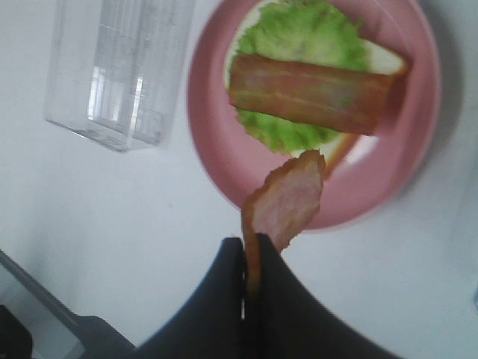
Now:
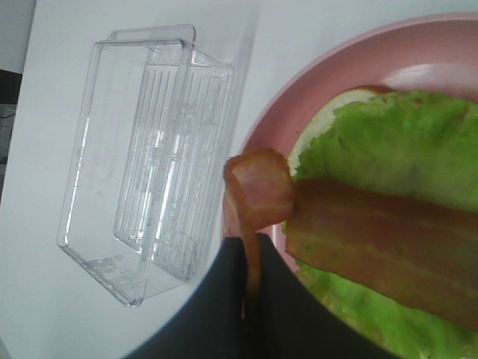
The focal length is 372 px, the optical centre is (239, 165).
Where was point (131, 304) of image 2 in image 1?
[119, 151]
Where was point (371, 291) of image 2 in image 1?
[278, 119]
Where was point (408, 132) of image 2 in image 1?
[301, 23]
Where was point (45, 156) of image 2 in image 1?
[8, 58]
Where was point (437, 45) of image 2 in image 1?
out of view
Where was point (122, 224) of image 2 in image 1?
[97, 109]
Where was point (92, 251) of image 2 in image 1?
[76, 129]
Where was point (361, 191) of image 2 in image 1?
[274, 61]
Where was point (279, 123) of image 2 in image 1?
[224, 19]
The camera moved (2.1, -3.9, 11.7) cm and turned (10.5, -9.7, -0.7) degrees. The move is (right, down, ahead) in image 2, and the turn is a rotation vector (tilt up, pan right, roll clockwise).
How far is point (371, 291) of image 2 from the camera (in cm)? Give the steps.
Same point in image 1: (278, 119)
Lens distortion: small
Corrected for the turn = (278, 119) rotated by (-10.5, 9.7, 0.7) degrees = (343, 188)
Shift in y = 188 - 291 = -103 px
Pixels from centre = 188 - 165 = 23 px
Depth = (focal length × move down - pixels from centre × move ahead) / shift = (372 × (-3.9) - 23 × 11.7) / (-103) = (-1450.8 - 269.1) / (-103) = -1719.9 / (-103) = 16.7 cm
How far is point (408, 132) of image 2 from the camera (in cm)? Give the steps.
Same point in image 1: (301, 23)
Lens distortion: small
Corrected for the turn = (301, 23) rotated by (-10.5, 9.7, 0.7) degrees = (365, 94)
Shift in x = 365 - 408 = -43 px
Pixels from centre = 365 - 239 = 126 px
Depth = (focal length × move right - pixels from centre × move ahead) / shift = (372 × 2.1 - 126 × 11.7) / (-43) = (781.2 - 1474.2) / (-43) = -693 / (-43) = 16.1 cm
